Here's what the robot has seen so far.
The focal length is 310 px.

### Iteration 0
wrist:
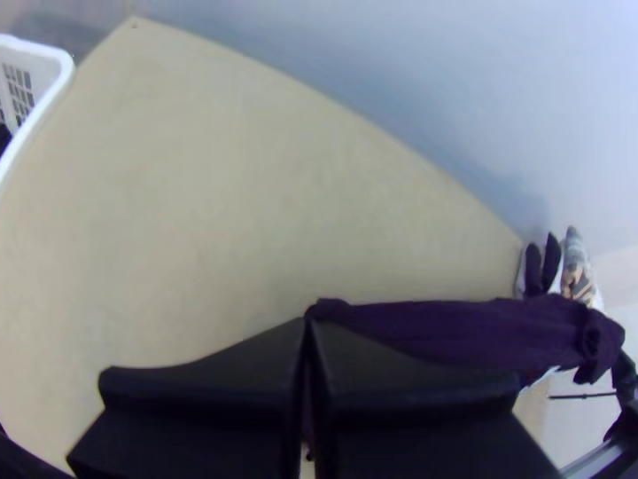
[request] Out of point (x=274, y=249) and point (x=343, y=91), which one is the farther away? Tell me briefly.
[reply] Of the two, point (x=274, y=249) and point (x=343, y=91), the farther is point (x=343, y=91).

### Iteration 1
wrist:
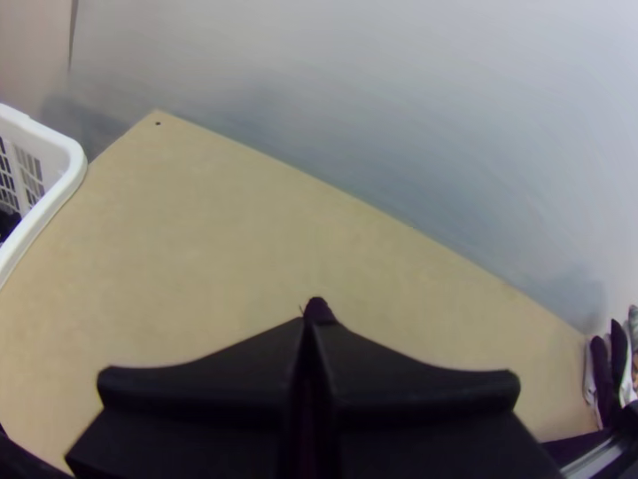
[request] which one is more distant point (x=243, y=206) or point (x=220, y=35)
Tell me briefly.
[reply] Between point (x=220, y=35) and point (x=243, y=206), the one that lies farther from the camera is point (x=220, y=35).
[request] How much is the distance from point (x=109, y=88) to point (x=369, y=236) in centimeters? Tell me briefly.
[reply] The distance separating point (x=109, y=88) and point (x=369, y=236) is roughly 59cm.
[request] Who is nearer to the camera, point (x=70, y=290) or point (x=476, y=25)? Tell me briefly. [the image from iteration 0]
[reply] Of point (x=70, y=290) and point (x=476, y=25), the shallower in depth is point (x=70, y=290).
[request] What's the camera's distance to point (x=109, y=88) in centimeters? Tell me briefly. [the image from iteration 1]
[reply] Relative to the camera, point (x=109, y=88) sits at a depth of 47cm.
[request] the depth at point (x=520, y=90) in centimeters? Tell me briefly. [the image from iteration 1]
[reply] From where the picture was taken, point (x=520, y=90) is about 34cm away.
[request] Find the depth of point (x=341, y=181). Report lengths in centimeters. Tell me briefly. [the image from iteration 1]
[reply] Measured from the camera, point (x=341, y=181) is 52cm away.
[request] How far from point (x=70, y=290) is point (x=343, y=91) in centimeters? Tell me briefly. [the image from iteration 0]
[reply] Point (x=343, y=91) and point (x=70, y=290) are 55cm apart.
